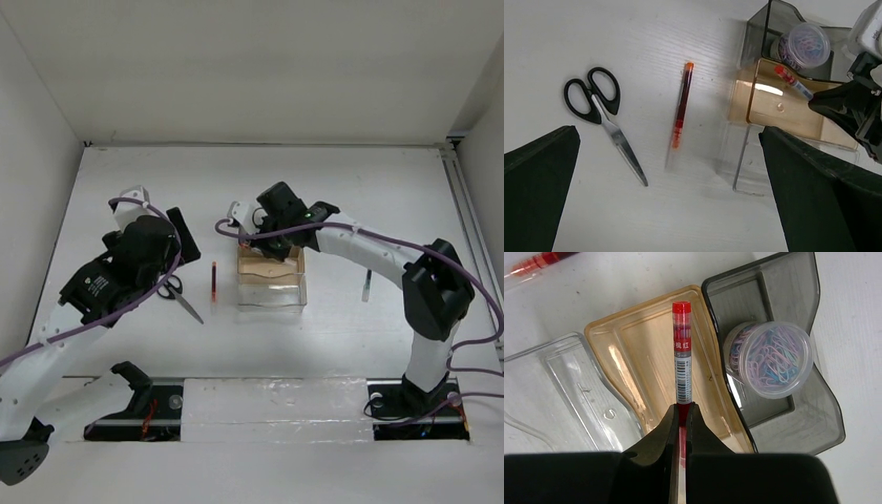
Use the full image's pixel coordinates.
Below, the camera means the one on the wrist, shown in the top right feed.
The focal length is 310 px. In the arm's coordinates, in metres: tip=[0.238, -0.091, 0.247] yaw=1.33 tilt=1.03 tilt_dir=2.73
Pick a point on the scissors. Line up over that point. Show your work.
Scissors: at (607, 126)
Going straight down, the gripper lands at: (625, 133)
Gap right in the picture ≈ -0.022 m
Gap up in the picture ≈ 0.009 m
Picture right, in the arm's axes = (cos(yaw), sin(yaw)) = (cos(1.33), sin(1.33)) = (0.238, 0.971)
Picture up, in the arm's axes = (-sin(yaw), cos(yaw)) = (-0.971, 0.238)
Move = gap right * picture right + gap up * picture up = -0.022 * (0.238, 0.971) + 0.009 * (-0.971, 0.238) = (-0.014, -0.019) m
Target = tip + move = (0.238, -0.091) + (-0.014, -0.019) = (0.224, -0.110) m
Length of the move = sqrt((-0.014)^2 + (-0.019)^2) = 0.024 m
Lined up to begin with (within 0.02 m)? 0.024 >= 0.02, so no
